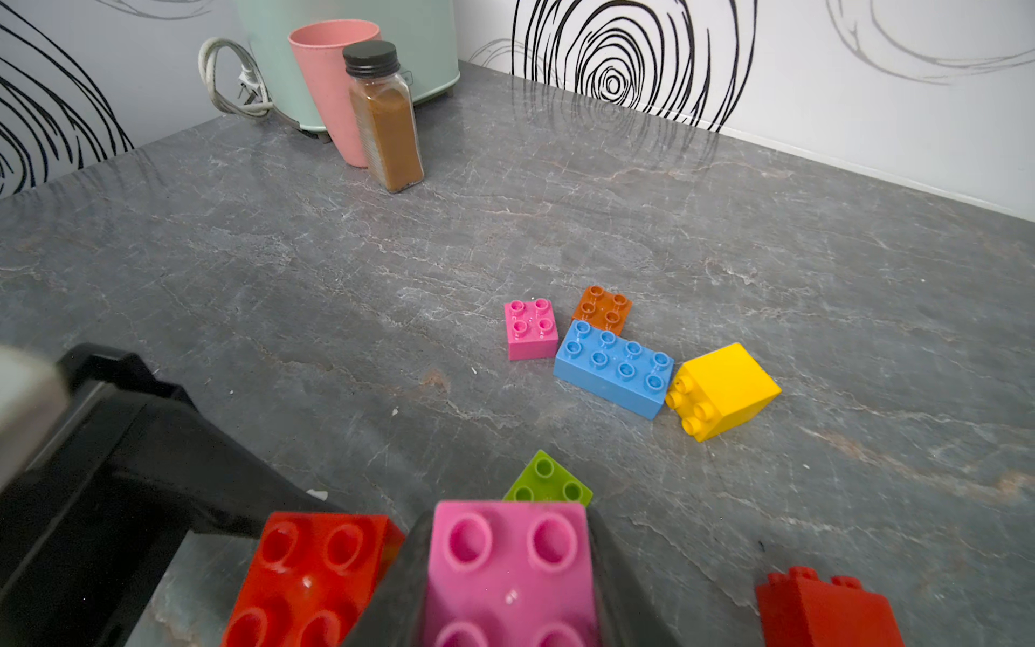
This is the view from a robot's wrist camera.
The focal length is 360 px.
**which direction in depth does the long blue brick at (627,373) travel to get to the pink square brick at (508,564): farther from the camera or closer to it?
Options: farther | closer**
closer

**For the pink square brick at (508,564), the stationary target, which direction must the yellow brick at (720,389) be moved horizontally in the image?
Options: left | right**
left

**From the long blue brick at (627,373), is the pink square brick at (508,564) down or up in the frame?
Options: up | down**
down

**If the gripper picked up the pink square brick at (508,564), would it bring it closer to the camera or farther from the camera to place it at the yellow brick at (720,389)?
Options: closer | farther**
farther

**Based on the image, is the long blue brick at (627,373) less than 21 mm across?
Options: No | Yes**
No

